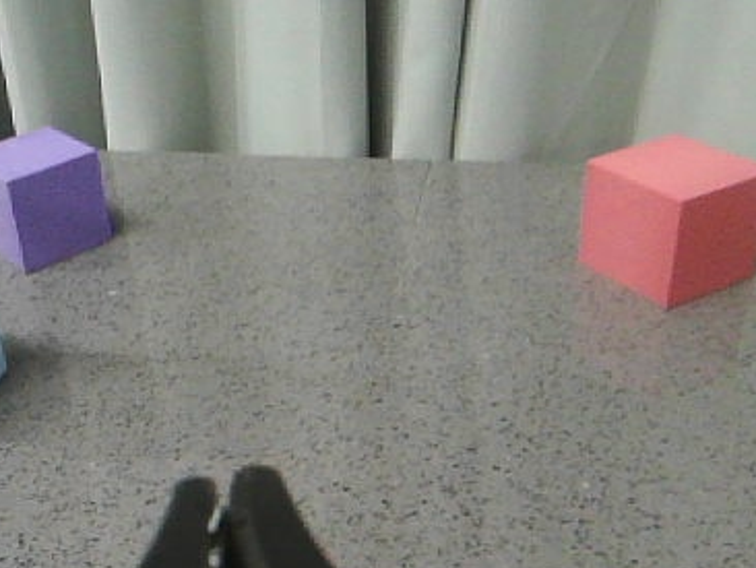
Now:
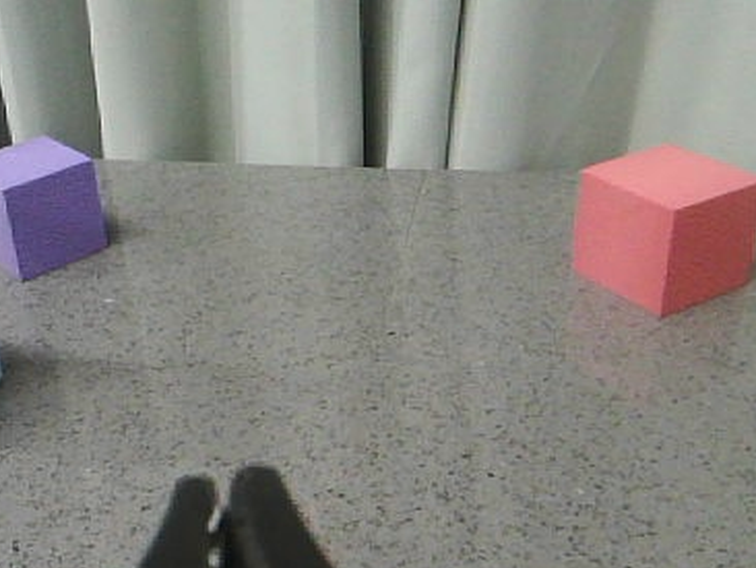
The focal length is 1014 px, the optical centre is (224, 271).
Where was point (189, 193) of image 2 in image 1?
[193, 184]
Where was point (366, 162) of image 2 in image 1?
[371, 152]
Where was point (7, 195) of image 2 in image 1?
[11, 186]
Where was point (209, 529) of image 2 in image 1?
on the gripper
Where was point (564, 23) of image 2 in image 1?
[571, 13]
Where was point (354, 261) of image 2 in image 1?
[358, 253]
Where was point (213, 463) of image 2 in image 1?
[218, 457]
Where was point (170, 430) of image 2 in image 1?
[175, 423]
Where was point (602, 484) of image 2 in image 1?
[607, 477]
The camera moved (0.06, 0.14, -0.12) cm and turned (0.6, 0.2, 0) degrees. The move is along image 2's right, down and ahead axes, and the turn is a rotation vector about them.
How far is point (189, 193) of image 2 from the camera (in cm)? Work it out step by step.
In image 1: (193, 184)
Lens distortion: small
Without the rotation = (193, 184) rotated by (-0.6, -0.2, 0) degrees = (189, 195)
Shift in y = 195 - 193 = 2 px, too small to triangulate
Depth ≈ 68.8 cm
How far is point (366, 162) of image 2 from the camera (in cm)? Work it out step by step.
In image 1: (371, 152)
Lens distortion: small
Without the rotation = (371, 152) rotated by (-0.6, -0.2, 0) degrees = (367, 163)
Shift in x = 367 - 366 = 1 px, too small to triangulate
Depth ≈ 72.2 cm
